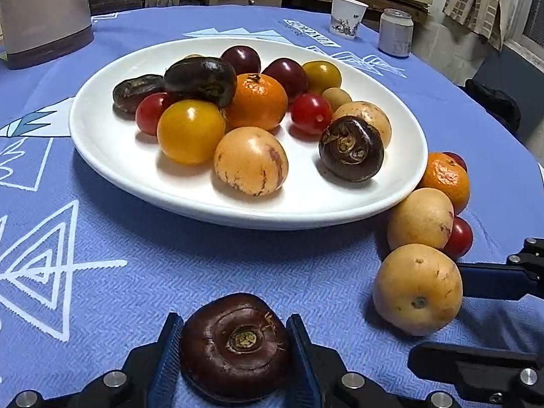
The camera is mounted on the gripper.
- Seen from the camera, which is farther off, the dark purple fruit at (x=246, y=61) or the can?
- The can, by depth.
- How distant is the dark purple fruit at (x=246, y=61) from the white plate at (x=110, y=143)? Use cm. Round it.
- Looks like 13 centimetres.
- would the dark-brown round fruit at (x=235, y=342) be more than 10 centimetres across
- No.
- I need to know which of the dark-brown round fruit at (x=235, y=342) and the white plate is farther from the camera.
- That's the white plate.
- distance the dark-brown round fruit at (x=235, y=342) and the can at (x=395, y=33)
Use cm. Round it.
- Approximately 59 centimetres.
